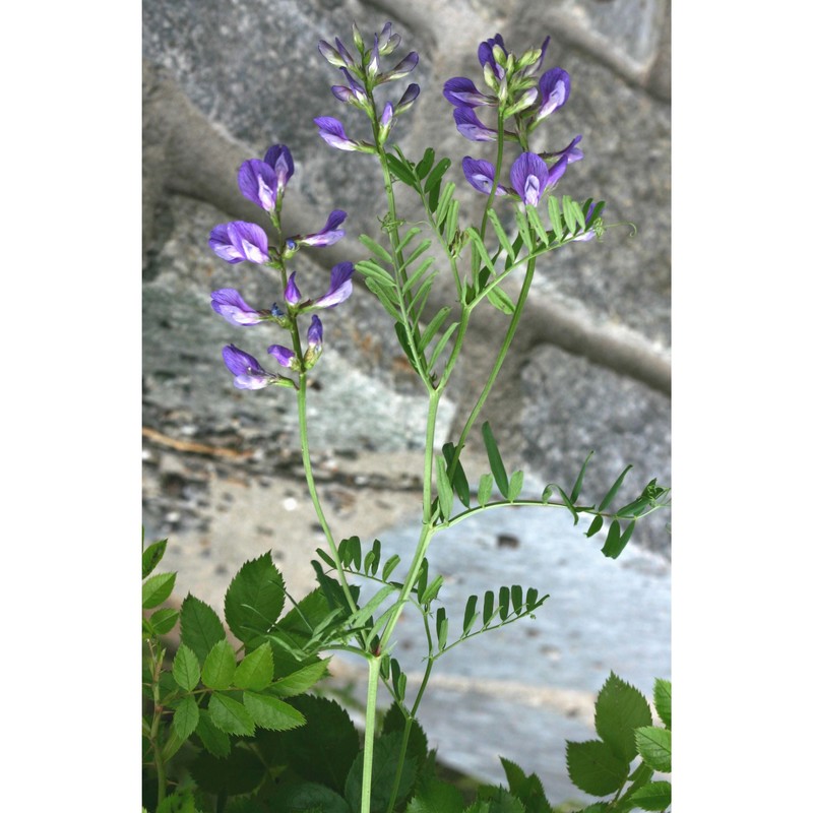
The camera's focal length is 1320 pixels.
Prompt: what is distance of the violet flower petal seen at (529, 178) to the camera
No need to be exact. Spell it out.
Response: thirty-seven centimetres

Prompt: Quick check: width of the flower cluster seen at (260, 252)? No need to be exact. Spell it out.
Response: four centimetres

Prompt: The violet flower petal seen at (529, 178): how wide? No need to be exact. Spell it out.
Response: one centimetre

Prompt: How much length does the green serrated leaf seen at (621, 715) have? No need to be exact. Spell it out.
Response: three centimetres

